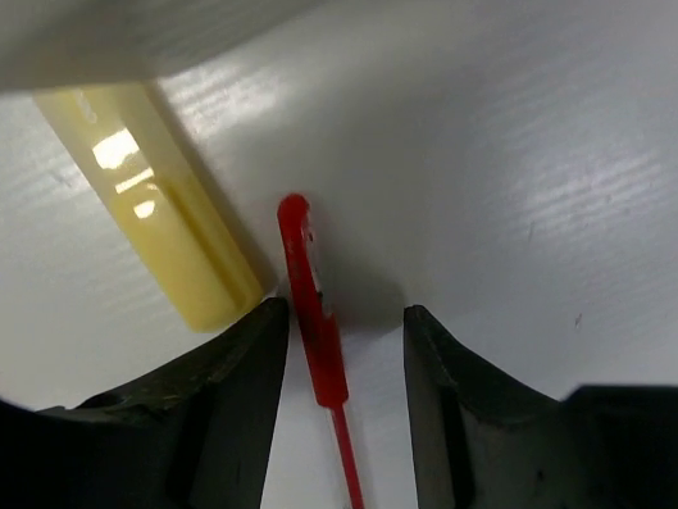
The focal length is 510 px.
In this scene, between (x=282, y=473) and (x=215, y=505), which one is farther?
(x=282, y=473)

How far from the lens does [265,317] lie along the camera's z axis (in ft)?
0.41

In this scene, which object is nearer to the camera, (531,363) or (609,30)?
(609,30)

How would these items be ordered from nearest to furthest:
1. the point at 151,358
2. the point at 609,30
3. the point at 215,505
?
the point at 215,505
the point at 609,30
the point at 151,358

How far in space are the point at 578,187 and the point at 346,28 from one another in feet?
0.26

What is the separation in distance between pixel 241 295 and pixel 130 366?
0.05 m

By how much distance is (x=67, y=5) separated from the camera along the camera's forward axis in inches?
4.78

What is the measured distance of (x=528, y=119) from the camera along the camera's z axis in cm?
13.5

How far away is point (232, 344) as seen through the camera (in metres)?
0.11

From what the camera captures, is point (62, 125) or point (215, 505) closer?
point (215, 505)

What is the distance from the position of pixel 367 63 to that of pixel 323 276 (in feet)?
0.20

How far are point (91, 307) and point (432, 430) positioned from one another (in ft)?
0.38

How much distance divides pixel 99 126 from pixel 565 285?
139 millimetres

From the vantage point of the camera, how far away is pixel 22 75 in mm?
128

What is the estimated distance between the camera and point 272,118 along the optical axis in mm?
134

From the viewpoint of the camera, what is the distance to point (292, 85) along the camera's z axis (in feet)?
0.43

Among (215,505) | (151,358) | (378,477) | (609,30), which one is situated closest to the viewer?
(215,505)

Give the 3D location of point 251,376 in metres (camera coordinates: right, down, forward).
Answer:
(-0.017, 0.025, 0.103)

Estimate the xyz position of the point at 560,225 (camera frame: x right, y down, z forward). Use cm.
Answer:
(6.6, -0.9, 14.7)

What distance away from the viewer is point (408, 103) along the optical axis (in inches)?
5.24

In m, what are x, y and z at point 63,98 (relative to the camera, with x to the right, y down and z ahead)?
(-0.068, -0.039, 0.127)

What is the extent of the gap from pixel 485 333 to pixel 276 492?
0.09 metres

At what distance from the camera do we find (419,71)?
0.428ft
